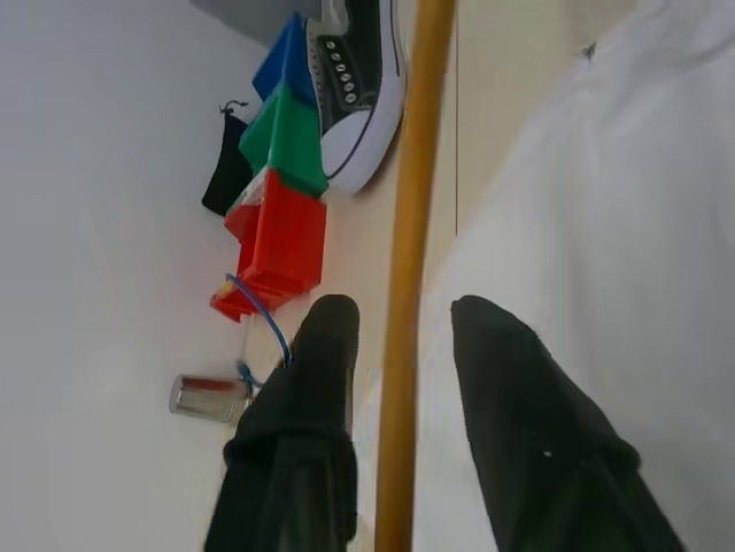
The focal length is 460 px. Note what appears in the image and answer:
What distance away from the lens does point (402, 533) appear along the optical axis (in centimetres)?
6.9

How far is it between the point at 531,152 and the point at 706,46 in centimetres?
8.5

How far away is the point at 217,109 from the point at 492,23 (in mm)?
468

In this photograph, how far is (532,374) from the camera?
0.233 feet

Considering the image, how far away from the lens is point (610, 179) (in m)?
0.205

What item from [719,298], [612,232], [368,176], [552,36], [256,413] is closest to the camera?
[256,413]

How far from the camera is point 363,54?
0.438 m

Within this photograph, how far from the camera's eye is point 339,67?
439 millimetres

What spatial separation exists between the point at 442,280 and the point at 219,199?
1.453ft

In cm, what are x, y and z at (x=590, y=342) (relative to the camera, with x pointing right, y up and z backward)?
(9.8, -2.8, -19.7)

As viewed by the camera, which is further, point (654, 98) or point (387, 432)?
point (654, 98)

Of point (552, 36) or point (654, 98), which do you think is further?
point (552, 36)

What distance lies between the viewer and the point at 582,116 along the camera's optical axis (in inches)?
8.68

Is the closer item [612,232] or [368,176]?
[612,232]

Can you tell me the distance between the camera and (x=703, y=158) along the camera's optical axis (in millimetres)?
175

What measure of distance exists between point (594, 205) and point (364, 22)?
1.174 feet

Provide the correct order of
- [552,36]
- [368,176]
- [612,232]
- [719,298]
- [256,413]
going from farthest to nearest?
[368,176] > [552,36] > [612,232] > [719,298] > [256,413]

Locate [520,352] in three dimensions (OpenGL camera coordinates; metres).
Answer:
(0.026, -0.012, -0.076)

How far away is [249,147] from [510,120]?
41.7 centimetres

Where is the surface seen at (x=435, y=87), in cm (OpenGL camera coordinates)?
(1.1, 3.2, -7.5)

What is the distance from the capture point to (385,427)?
7.6 centimetres

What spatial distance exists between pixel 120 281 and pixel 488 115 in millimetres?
472

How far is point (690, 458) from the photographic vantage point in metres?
0.157
